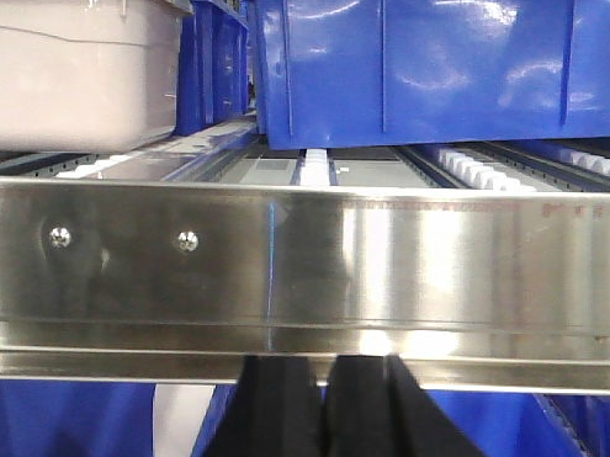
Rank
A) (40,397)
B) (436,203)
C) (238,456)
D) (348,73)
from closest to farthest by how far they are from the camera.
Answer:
(238,456), (436,203), (348,73), (40,397)

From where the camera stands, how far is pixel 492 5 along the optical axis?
0.60 metres

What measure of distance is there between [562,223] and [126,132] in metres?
0.40

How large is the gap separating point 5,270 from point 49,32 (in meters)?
0.28

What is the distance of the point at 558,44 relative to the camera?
61.0cm

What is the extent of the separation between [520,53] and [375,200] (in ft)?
1.41

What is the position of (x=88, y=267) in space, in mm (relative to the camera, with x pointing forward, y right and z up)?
(275, -96, -17)

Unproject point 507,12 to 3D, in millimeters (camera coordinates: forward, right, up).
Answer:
(600, 196, 210)

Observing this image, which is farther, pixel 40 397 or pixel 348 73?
pixel 40 397

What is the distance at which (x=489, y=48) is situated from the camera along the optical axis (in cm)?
61.4

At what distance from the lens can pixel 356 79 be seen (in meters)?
0.63

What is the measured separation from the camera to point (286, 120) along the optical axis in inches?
25.70

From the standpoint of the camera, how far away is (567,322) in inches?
10.73

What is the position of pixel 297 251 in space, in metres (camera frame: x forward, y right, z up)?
(0.272, -0.003, -0.010)

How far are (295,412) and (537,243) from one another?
0.20 m

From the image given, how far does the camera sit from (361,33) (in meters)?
0.61

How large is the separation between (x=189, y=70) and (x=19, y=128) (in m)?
0.26

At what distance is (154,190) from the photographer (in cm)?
26.7

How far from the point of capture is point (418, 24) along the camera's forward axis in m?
0.61

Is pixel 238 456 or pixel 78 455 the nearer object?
pixel 238 456

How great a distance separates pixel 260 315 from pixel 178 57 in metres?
0.47

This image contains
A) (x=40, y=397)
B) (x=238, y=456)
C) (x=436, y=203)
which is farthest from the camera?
(x=40, y=397)
